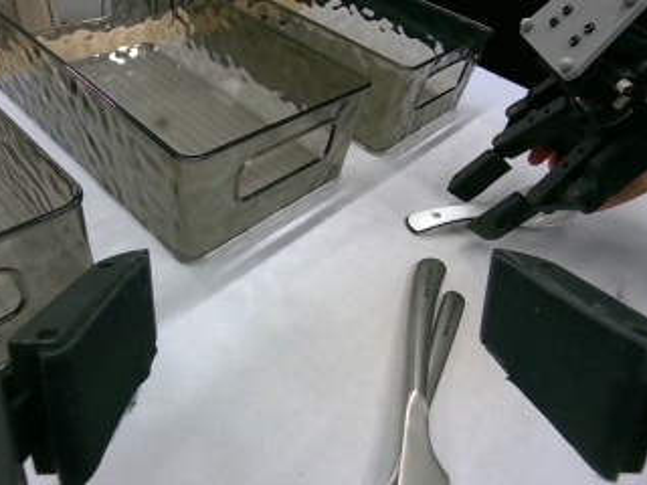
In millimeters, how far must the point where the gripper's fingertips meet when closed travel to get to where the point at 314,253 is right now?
166

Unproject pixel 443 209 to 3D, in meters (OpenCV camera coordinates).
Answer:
(0.084, -0.024, 0.320)

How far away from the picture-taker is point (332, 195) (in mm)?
324

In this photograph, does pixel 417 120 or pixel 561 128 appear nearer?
pixel 561 128

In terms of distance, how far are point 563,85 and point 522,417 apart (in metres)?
0.173

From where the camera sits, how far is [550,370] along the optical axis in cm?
8.2

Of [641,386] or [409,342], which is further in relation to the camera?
[409,342]

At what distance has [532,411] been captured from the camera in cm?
23.5

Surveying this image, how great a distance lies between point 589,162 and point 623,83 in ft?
0.164

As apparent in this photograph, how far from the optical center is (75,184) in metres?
0.170

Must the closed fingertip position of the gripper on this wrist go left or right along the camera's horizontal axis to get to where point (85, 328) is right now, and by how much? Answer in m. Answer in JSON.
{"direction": "left", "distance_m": 0.036}

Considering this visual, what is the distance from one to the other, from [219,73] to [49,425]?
0.368 metres

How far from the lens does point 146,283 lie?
0.090 m

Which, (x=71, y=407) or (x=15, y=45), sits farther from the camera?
(x=15, y=45)

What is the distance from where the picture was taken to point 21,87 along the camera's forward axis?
29.6 cm

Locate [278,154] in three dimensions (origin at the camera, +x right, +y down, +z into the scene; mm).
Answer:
(-36, -68, 339)

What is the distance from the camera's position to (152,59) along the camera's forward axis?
40.3 cm

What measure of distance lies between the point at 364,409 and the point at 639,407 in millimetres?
161

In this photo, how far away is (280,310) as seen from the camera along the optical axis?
9.60 inches

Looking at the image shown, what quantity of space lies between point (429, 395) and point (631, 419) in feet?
0.535

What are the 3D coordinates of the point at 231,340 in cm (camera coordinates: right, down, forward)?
(-4.8, 5.1, 22.4)

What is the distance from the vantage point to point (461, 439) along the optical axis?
216 mm

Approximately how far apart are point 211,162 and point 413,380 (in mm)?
145

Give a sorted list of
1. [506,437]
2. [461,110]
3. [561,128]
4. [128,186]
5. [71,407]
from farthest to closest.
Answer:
[461,110], [561,128], [128,186], [506,437], [71,407]

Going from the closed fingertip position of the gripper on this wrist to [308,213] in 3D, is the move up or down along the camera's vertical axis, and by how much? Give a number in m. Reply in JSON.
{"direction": "up", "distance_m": 0.028}

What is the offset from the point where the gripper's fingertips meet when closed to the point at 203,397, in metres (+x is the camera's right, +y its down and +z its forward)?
(-0.056, 0.065, 0.087)

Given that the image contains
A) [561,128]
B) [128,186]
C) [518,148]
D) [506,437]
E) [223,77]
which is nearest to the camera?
[506,437]
